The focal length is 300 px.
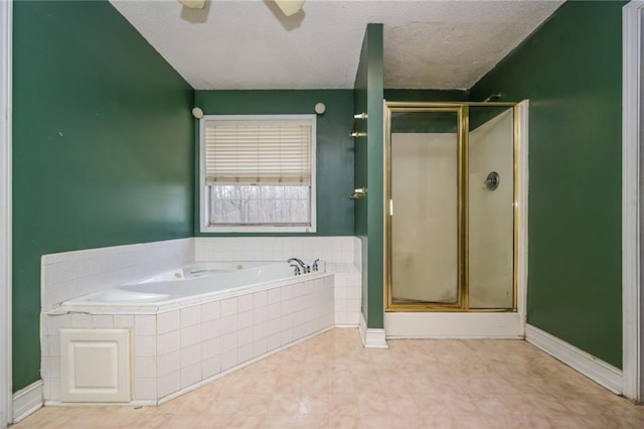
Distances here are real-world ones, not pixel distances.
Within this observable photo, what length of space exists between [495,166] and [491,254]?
75 centimetres

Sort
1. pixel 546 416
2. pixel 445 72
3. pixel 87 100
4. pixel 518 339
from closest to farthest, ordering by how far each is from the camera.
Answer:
pixel 546 416, pixel 87 100, pixel 518 339, pixel 445 72

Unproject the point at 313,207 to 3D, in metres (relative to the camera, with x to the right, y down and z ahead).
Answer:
(-0.10, -0.07, 3.31)

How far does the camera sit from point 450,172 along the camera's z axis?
262 centimetres

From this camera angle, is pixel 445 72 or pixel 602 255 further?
pixel 445 72

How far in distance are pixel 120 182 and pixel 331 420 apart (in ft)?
6.52

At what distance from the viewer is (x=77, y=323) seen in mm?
1516

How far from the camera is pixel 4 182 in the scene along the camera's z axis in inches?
51.6

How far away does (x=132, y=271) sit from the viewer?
7.07 ft

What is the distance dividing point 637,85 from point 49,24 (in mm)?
3007

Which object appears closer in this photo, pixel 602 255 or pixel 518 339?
pixel 602 255

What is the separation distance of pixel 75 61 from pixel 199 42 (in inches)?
38.4

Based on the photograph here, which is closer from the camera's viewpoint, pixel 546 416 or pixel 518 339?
pixel 546 416

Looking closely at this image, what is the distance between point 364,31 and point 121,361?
2.64 m

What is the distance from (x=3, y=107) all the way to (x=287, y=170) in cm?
227

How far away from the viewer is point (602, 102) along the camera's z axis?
165cm

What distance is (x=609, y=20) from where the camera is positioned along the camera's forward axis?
5.24 feet

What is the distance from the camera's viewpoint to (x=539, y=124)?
2.16m

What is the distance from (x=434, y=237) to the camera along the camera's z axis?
267 centimetres

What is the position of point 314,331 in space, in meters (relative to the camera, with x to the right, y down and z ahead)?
(-0.06, 0.95, 2.39)

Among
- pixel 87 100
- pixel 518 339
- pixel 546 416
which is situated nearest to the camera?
pixel 546 416

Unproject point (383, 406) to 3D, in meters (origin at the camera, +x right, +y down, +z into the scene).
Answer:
(0.31, 0.96, 1.48)

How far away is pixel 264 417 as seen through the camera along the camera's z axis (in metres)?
1.40
